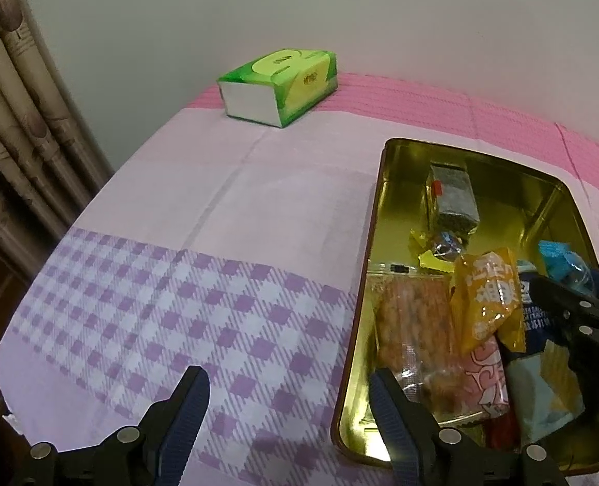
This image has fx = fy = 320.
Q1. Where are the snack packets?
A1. The snack packets are in the gold tray on the table.

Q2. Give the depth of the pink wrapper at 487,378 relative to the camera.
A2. 0.14 m

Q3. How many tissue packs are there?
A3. One.

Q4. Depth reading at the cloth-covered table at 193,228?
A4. 0.27 m

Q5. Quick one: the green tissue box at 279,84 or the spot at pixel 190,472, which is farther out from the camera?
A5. the green tissue box at 279,84

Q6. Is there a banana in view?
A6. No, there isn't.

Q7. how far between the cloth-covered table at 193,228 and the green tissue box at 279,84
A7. 0.19 m

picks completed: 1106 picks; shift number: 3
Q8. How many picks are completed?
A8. 1106 picks

